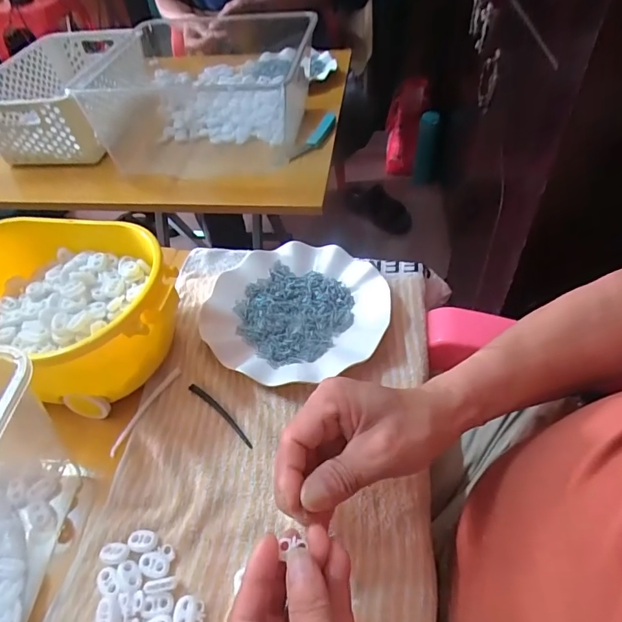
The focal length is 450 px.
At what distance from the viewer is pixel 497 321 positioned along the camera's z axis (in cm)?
46.2

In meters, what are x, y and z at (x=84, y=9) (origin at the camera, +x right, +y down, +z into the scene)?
(-0.938, -1.245, 1.829)

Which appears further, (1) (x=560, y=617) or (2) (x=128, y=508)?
(2) (x=128, y=508)

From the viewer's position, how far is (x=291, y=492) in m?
0.265

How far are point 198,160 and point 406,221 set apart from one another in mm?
793

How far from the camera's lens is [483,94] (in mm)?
703

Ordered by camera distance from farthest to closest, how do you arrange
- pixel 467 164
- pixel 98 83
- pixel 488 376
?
pixel 467 164, pixel 98 83, pixel 488 376

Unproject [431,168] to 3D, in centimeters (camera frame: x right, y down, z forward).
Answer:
(37.8, -44.7, 142.9)

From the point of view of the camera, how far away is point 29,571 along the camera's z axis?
314mm

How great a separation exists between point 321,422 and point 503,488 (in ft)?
0.422

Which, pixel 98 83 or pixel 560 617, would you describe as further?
pixel 98 83

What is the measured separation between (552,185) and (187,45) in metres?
0.893

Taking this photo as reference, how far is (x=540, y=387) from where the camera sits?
1.129 ft

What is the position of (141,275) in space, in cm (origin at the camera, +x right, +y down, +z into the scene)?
(-16.4, -3.5, 42.9)

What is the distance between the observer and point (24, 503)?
33.9cm

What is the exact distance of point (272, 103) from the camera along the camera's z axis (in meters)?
0.754

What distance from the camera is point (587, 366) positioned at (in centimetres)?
35.3

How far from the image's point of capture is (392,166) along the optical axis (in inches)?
59.78

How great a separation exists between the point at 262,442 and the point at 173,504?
8.3 cm

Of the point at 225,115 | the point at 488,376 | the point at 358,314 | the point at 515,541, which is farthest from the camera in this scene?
the point at 225,115

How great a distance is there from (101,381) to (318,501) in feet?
0.717

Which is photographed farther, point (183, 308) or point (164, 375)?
point (183, 308)

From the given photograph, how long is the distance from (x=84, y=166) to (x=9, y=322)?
0.393 m
